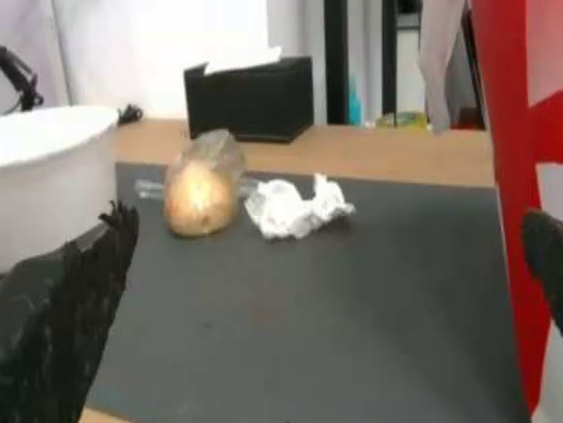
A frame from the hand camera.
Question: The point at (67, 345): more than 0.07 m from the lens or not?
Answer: yep

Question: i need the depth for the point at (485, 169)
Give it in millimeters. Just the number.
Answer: 593

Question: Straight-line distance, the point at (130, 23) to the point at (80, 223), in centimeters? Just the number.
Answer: 64.2

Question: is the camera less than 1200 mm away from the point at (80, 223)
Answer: yep

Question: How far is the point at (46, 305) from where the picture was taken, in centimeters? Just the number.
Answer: 8.6

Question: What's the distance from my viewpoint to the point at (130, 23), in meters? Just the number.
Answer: 1.046

